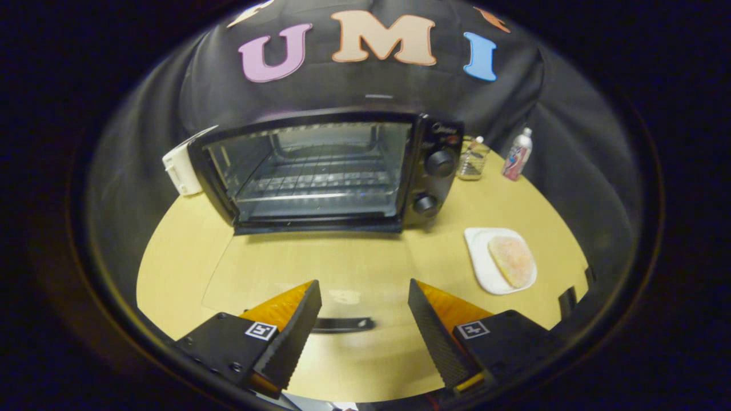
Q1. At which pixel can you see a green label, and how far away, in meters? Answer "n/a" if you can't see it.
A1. n/a

Q2. What's the distance to the drink bottle at (517,155) from the camera position? Answer "n/a" if you can't see it.
A2. Approx. 0.392m.

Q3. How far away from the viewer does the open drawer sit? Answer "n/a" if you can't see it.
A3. n/a

Q4. Check whether the camera can see a white plate. Write 1 for yes and 0 for no.
A4. 1

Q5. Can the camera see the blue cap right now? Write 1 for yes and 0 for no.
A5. 0

